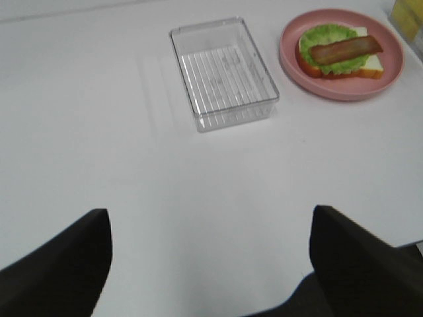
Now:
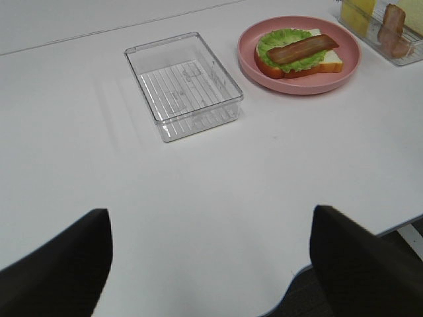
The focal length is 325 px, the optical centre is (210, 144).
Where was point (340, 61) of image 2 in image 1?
[381, 68]
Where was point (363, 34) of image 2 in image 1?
[411, 39]
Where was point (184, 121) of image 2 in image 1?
[220, 116]
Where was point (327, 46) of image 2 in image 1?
[371, 50]
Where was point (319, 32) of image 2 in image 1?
[365, 32]
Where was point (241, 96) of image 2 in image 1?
[277, 97]
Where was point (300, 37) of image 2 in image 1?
[345, 36]
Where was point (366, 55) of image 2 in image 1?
[409, 64]
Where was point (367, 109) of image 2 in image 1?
[399, 123]
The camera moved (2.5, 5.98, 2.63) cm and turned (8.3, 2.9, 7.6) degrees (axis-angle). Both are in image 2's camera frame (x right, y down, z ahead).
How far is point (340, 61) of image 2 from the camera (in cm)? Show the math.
Match in image 1: (381, 68)
Lens distortion: small
Corrected for the turn = (381, 68) rotated by (-8.3, -2.9, -7.6) degrees = (348, 98)
Parallax in y = 98 - 61 = 37 px
Pixels from centre = 98 - 144 = -46 px
Depth = (focal length * move down - pixels from centre * move ahead) / parallax = (325 * 5.98 - (-46) * 2.63) / 37 = (1943.5 - (-120.98)) / 37 = 2064.48 / 37 = 55.8 cm
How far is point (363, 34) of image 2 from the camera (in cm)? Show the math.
Match in image 1: (411, 39)
Lens distortion: small
Corrected for the turn = (411, 39) rotated by (-8.3, -2.9, -7.6) degrees = (370, 68)
Parallax in y = 68 - 34 = 34 px
Pixels from centre = 68 - 144 = -76 px
Depth = (focal length * move down - pixels from centre * move ahead) / parallax = (325 * 5.98 - (-76) * 2.63) / 34 = (1943.5 - (-199.88)) / 34 = 2143.38 / 34 = 63.0 cm
